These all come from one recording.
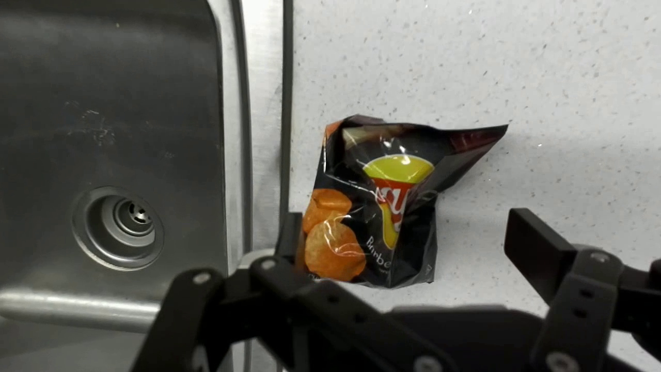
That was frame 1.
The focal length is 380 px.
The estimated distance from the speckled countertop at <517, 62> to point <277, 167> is 7.3 inches.
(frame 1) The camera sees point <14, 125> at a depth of 16.1 inches.
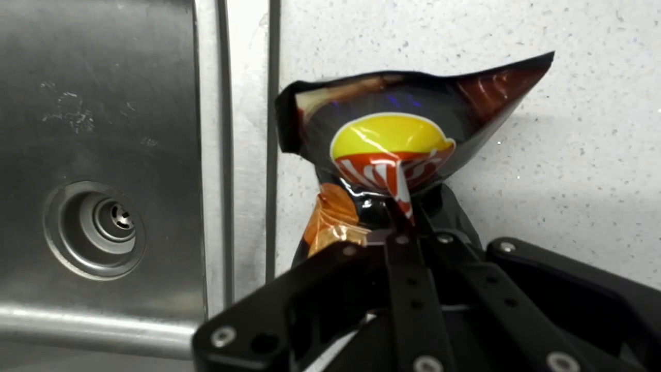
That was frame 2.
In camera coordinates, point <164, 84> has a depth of 13.8 inches.
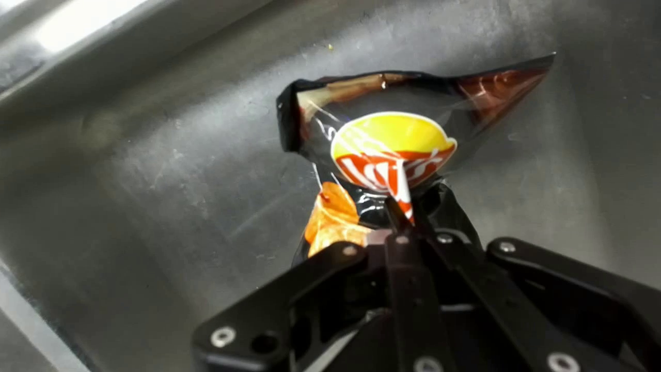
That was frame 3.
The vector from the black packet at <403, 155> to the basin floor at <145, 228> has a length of 10.6 inches.
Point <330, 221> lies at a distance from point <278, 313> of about 3.1 inches.
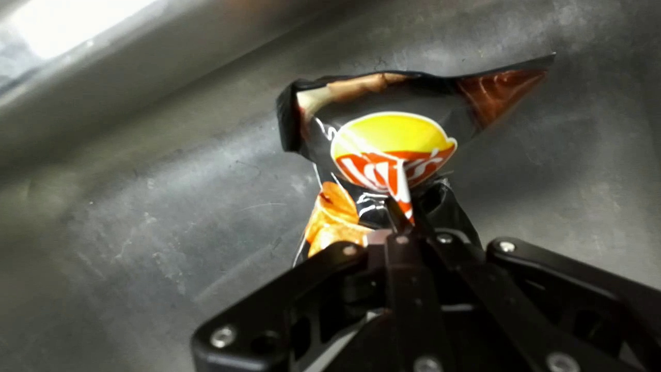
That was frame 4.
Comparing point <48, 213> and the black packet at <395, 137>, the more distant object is point <48, 213>.
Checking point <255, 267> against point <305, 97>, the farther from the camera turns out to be point <255, 267>.
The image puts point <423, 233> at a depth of 5.3 inches.
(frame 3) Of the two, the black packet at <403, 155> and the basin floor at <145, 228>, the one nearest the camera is the black packet.
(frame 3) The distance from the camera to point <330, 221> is 6.6 inches.
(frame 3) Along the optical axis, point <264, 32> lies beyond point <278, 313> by 6.8 inches.
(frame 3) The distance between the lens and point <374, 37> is 10.2 inches.
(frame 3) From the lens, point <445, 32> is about 10.0 inches away.
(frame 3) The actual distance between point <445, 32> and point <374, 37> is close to 1.9 inches.
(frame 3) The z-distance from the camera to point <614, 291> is 3.9 inches.
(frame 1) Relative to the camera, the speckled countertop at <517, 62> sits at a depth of 10.2 inches.
